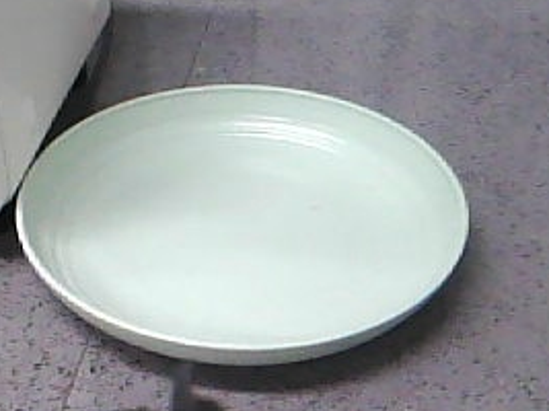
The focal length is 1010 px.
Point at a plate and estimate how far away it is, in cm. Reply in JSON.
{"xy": [214, 222], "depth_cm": 47.0}
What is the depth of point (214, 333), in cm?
40.6
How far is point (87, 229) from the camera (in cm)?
46.6
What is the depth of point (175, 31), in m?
0.644
